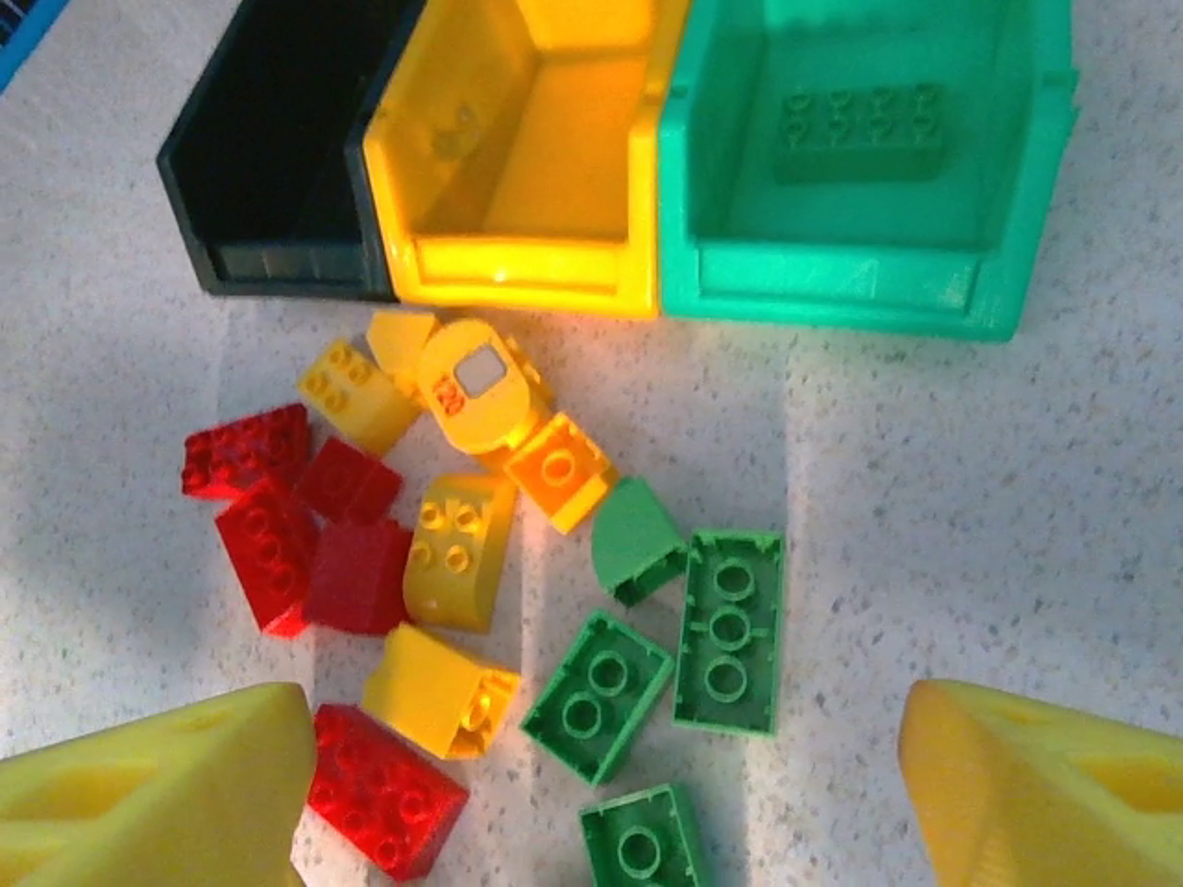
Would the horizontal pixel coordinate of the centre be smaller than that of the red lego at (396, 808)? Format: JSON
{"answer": "no"}
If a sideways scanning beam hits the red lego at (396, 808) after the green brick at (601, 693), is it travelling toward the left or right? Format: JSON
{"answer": "left"}
